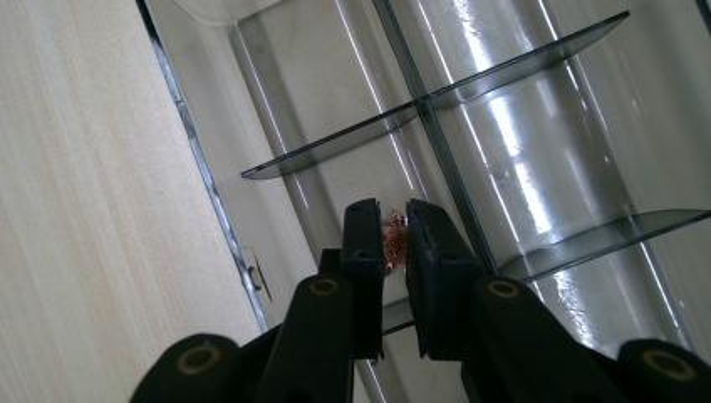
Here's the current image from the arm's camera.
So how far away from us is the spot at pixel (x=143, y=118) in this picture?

about 141 mm

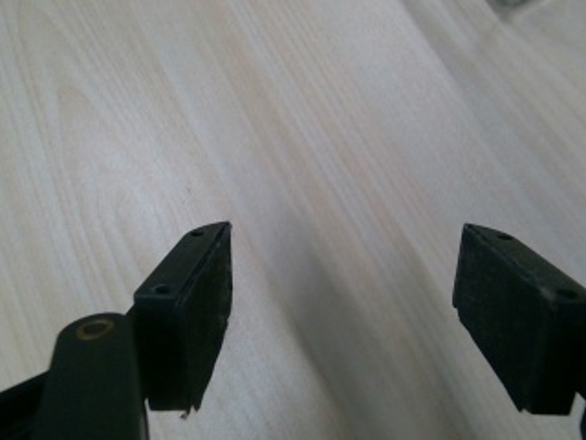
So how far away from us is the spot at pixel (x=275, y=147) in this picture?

about 139 mm

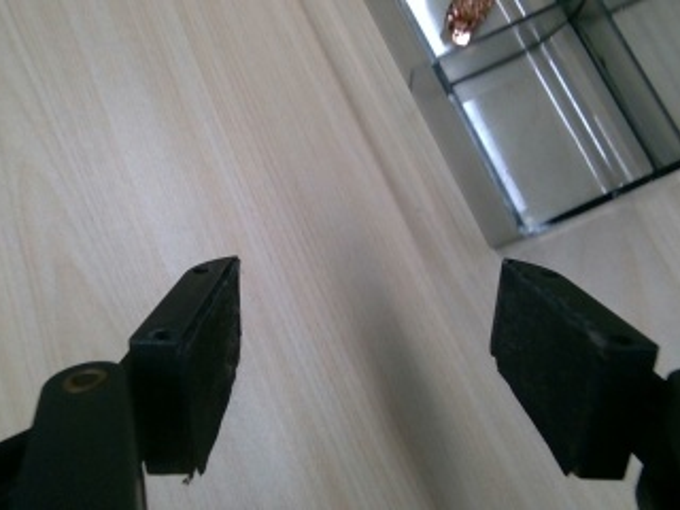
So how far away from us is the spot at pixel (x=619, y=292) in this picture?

about 160 mm

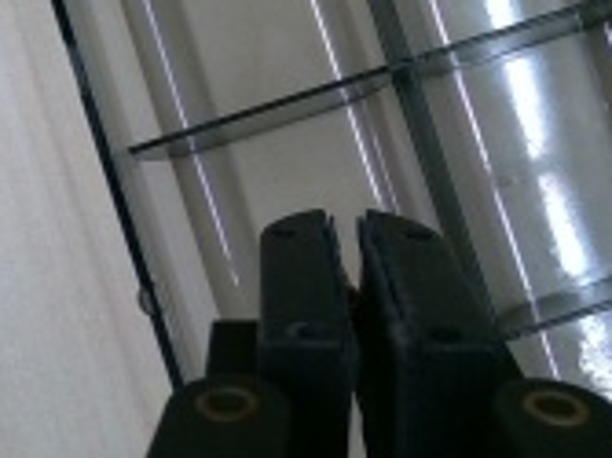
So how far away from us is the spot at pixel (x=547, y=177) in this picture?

about 187 mm

